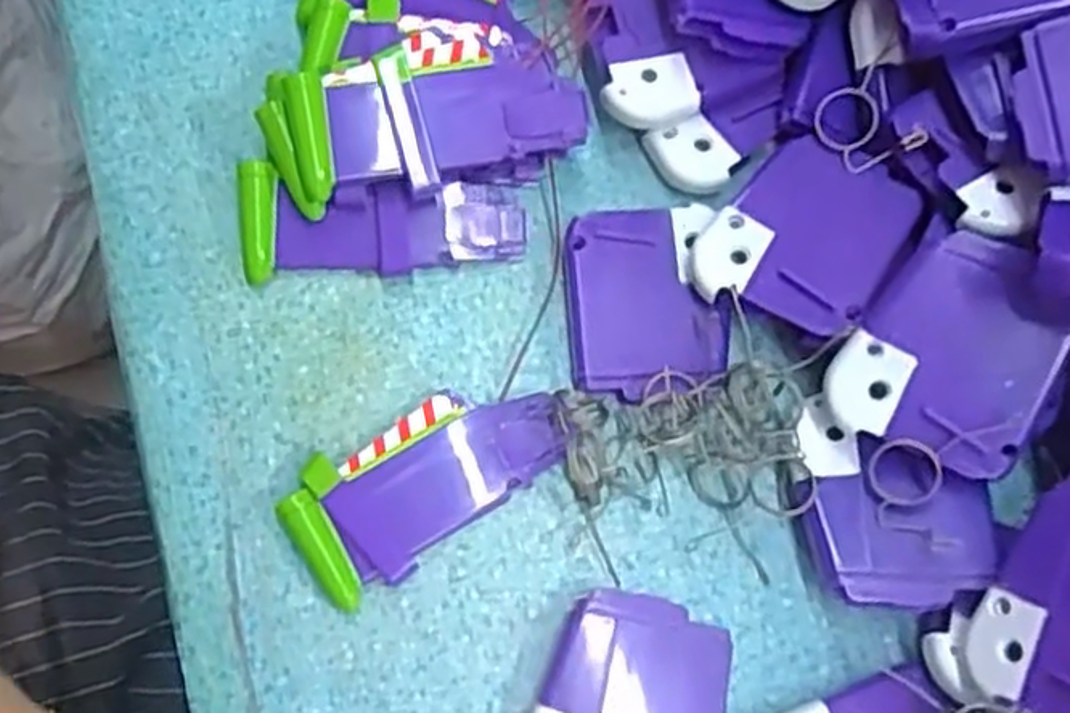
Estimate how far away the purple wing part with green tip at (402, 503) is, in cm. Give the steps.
Edge pixels: (301, 558), (553, 395)
Physical size ≈ 9.1 cm
Apparent size = √((553 - 301)² + (558 - 395)²) = 300 px
Focal length ≈ 1030 px
Depth = focal length · physical size / apparent size = 1030 · 9.1 / 300 = 31.2 cm
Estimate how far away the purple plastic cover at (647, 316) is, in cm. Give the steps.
Edge pixels: (638, 210), (638, 401)
Physical size ≈ 6.0 cm
Apparent size = 401 - 210 = 191 px
Depth = focal length · physical size / apparent size = 1030 · 6.0 / 191 = 32.4 cm
